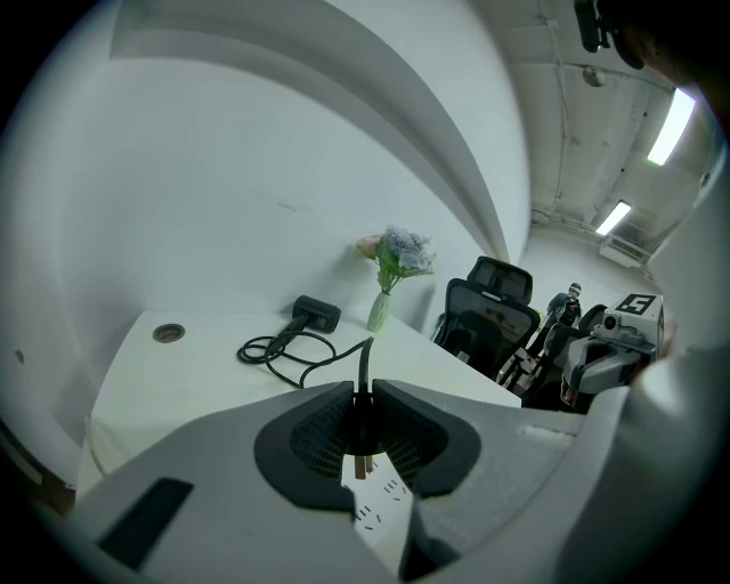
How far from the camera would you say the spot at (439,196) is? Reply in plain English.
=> The image puts the spot at (439,196) at a depth of 75.9 cm.
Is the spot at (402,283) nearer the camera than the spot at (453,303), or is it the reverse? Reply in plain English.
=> For the spot at (402,283) versus the spot at (453,303), closer to the camera is the spot at (402,283).
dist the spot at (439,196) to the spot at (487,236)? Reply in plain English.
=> Going straight from the spot at (439,196) to the spot at (487,236) covers 109.2 cm.
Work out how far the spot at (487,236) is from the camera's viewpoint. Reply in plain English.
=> In this image, the depth of the spot at (487,236) is roughly 145.6 cm.
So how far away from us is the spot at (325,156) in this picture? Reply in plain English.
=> The range from the camera to the spot at (325,156) is 39.1 cm.
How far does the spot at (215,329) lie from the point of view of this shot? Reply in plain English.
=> The estimated depth of the spot at (215,329) from the camera is 30.7 cm.
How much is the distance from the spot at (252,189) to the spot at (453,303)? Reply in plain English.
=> The direct distance between the spot at (252,189) and the spot at (453,303) works out to 108.1 cm.
